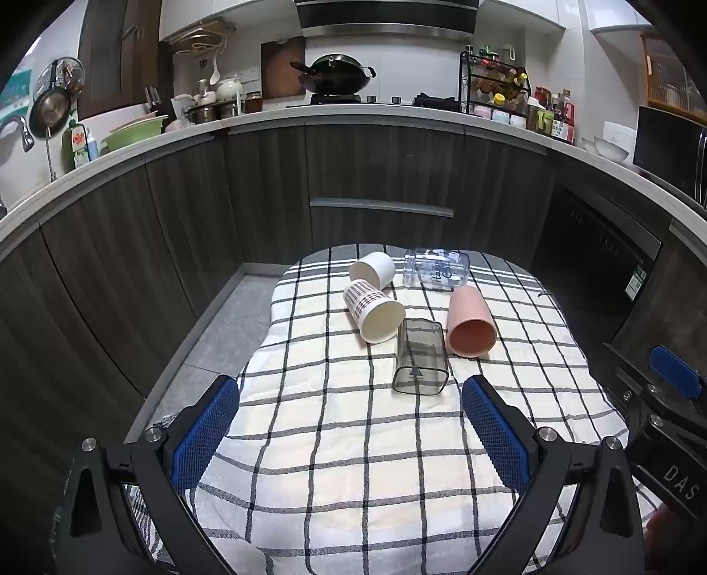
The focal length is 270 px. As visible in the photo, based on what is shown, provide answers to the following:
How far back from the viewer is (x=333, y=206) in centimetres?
108.9

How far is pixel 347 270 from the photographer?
0.565 m

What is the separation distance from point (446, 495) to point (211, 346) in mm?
1073

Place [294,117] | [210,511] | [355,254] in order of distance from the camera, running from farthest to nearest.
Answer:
1. [294,117]
2. [355,254]
3. [210,511]

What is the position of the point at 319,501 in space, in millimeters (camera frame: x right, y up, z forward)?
(-33, -213, 227)

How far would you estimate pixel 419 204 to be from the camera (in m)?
1.022

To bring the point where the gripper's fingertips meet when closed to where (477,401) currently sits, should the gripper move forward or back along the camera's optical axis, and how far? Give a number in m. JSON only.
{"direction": "back", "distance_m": 0.041}

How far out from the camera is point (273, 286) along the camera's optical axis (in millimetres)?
1358

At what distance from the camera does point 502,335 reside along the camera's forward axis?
41.6cm

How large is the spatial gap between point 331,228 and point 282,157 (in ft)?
1.253

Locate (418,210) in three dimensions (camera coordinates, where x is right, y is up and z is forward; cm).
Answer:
(27.6, 36.2, 104.0)

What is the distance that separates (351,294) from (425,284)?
7.11 inches

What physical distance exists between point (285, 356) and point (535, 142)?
110.4 centimetres

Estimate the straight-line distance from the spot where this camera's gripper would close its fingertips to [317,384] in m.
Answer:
0.239

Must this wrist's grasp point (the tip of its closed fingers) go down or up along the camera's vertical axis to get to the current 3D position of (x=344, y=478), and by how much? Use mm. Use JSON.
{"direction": "down", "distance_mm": 160}

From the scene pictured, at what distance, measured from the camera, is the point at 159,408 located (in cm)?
76.8

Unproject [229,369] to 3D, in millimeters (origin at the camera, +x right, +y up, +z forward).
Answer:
(-474, -270, 961)

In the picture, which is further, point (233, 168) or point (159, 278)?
point (233, 168)

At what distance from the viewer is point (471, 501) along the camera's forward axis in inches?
8.52

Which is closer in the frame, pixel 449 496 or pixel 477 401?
pixel 477 401

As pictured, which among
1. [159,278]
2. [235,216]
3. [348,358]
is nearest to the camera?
[348,358]

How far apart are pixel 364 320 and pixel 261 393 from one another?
174 mm

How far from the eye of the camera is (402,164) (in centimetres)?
93.0

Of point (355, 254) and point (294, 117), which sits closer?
point (355, 254)

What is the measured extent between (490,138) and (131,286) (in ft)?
4.367

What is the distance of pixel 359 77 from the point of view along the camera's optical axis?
2.938 ft

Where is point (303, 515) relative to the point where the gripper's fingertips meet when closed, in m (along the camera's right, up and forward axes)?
(-0.048, -0.187, 0.081)
